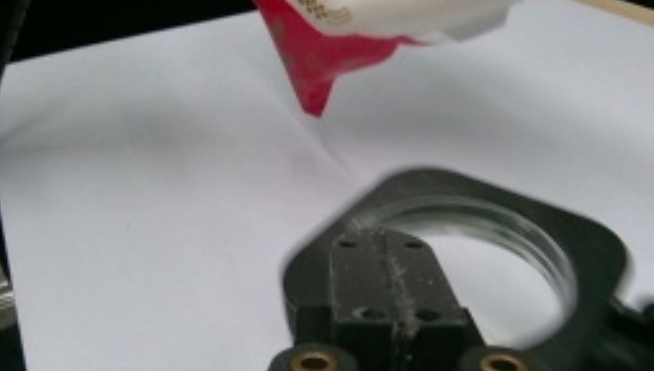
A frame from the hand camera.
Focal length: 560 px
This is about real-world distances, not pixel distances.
The distance of the point at column 158, row 315 from the point at column 191, row 271 is about 28 millimeters.
Of the point at column 400, row 150 and the point at column 405, row 176, the one nearer the lens is the point at column 405, row 176.
Along the camera's viewing axis, the point at column 387, row 315 is 78 millimeters out.
Between the point at column 135, row 104 and the point at column 225, row 217, the one lying at greater depth is the point at column 135, row 104.
Along the camera's viewing axis, the point at column 158, row 315 is 238 millimeters out.
From the point at column 405, row 176 to the point at column 135, row 104 it is 290 millimeters.
From the viewpoint of this photo, the point at column 191, row 271 is 259 millimeters away.
